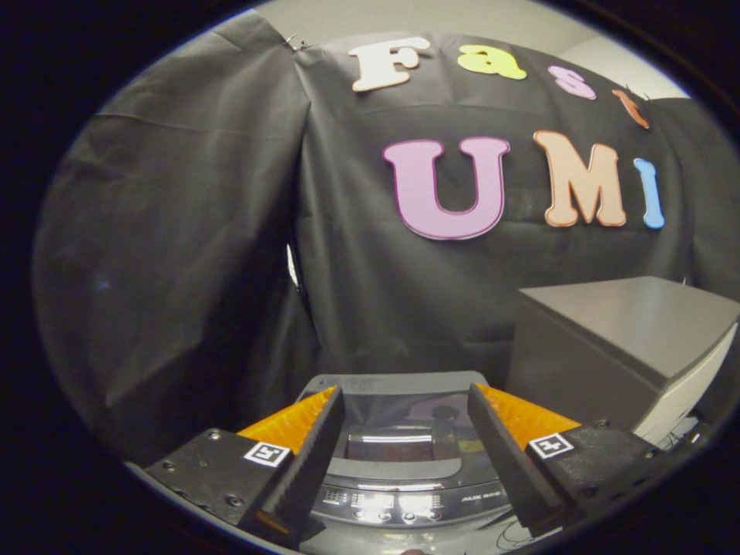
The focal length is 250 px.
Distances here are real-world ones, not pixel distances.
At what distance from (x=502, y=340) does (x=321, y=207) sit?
605mm

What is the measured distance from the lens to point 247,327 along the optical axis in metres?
0.416

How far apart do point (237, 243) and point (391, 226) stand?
37.4 centimetres

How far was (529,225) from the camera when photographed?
0.523m

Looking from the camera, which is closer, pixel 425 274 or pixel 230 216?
pixel 230 216

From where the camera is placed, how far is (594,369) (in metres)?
0.158

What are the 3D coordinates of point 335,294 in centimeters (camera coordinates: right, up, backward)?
(-8.0, -4.5, -57.8)

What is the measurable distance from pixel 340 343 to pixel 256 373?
222mm

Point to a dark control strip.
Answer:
[401,505]

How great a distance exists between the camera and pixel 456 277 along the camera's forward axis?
599 mm

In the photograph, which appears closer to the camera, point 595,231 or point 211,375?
point 211,375

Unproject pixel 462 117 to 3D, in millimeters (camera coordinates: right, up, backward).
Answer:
(213, 476, -489)

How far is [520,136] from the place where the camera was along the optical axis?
18.13 inches

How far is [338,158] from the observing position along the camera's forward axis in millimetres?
603

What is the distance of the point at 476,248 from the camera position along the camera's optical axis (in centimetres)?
57.3

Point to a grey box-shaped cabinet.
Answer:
(625, 339)

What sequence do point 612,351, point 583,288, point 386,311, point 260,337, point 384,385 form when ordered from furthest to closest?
point 386,311, point 260,337, point 384,385, point 583,288, point 612,351

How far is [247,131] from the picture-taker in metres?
0.360

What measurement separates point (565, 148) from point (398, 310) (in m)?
0.695
